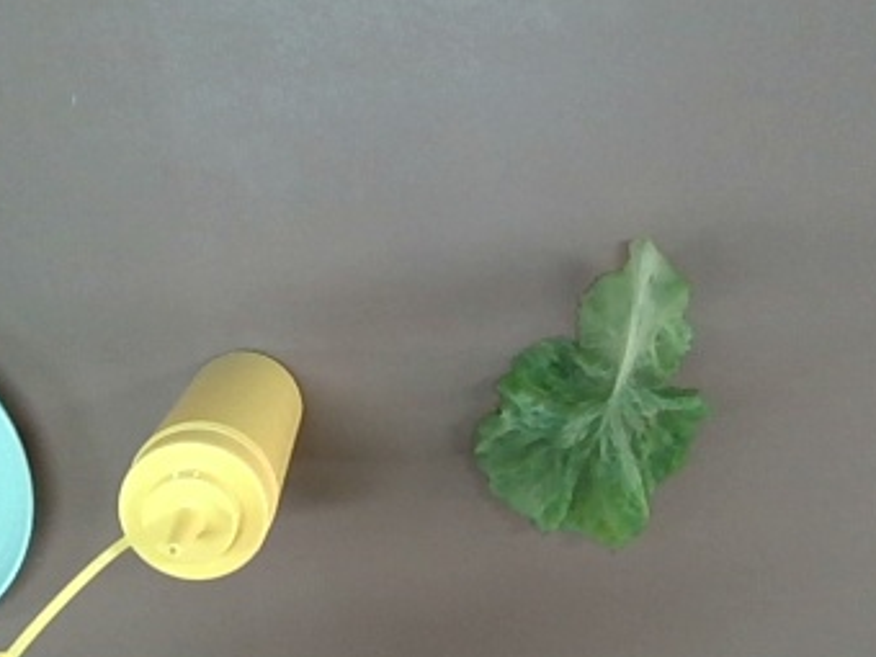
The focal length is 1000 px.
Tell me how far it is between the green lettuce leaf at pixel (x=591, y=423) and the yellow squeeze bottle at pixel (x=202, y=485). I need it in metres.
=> 0.239 m
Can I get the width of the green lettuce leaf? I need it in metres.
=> 0.106 m
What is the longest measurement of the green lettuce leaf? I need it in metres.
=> 0.157 m
